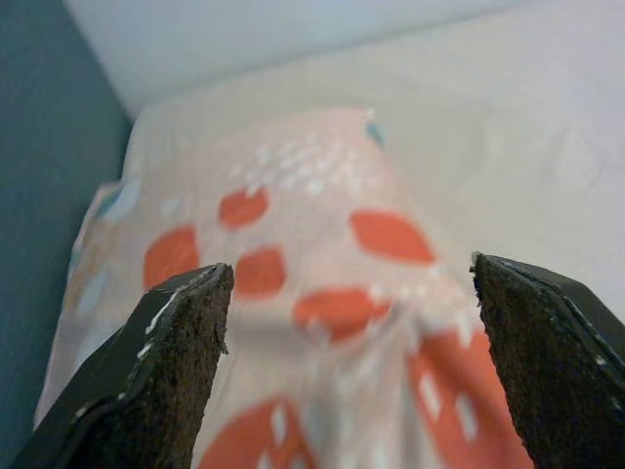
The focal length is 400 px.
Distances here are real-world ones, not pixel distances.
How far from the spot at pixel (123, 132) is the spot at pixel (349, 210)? Estimated: 23.8 inches.
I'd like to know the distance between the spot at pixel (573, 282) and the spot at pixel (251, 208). 10.0 inches or so.
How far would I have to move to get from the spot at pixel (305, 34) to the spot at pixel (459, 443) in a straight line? Around 32.1 inches.
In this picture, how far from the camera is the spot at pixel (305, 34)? The camera is 32.3 inches from the spot at pixel (305, 34).
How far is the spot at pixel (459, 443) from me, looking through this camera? That's 7.2 inches.
